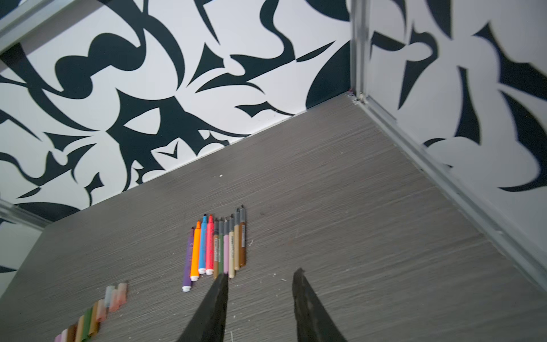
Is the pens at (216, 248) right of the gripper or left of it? Left.
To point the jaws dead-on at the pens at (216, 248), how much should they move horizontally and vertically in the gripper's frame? 88 mm to the left / 212 mm down.
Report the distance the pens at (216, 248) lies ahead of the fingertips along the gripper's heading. 217 mm.
